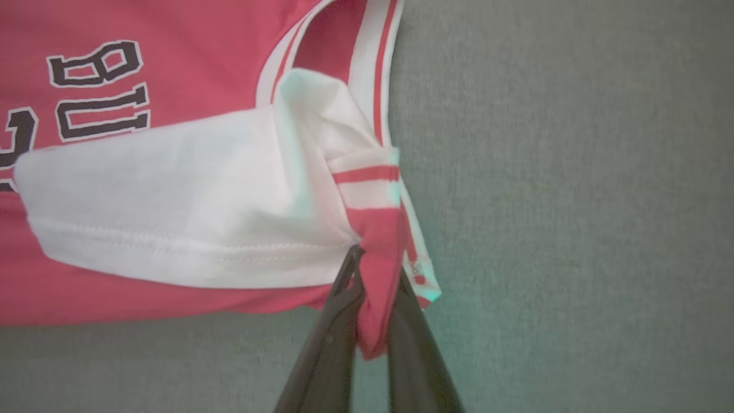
**Along the viewing direction, how far away is pixel (168, 120)? Tell me briefly.**
Roughly 14.8 cm from the viewpoint.

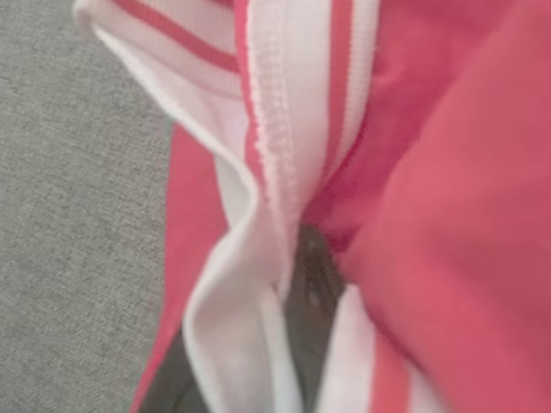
**Along the viewing direction, how far away is pixel (79, 295)? Tell me briefly.**
Roughly 16.4 cm from the viewpoint.

